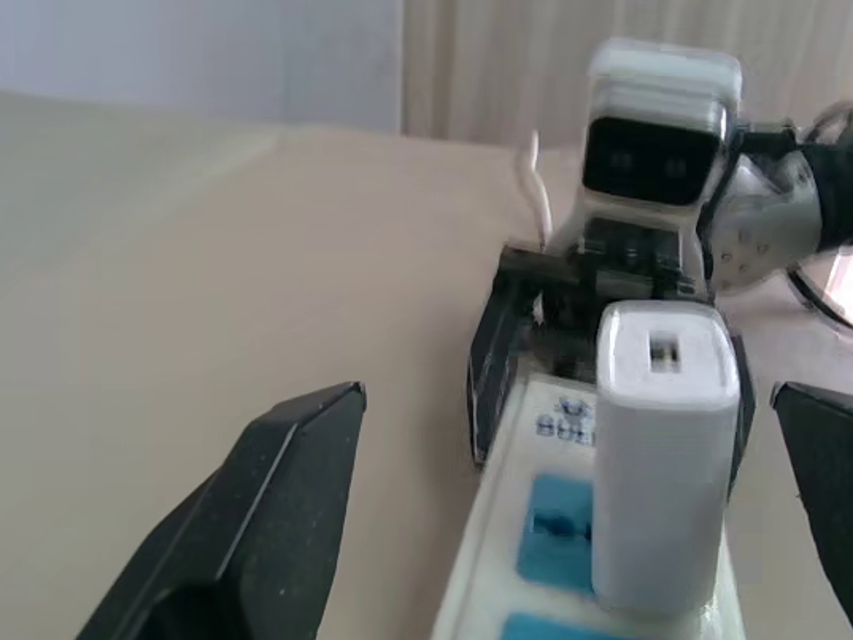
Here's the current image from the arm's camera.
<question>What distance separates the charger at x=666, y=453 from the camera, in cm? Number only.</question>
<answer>10.0</answer>
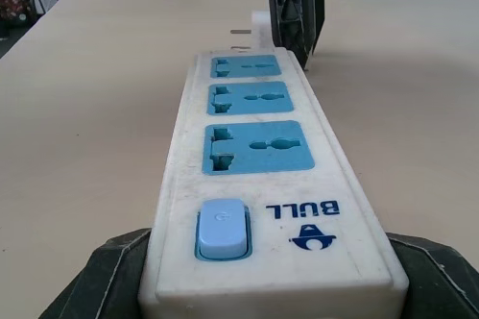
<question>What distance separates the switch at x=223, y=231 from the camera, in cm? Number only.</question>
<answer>8.3</answer>
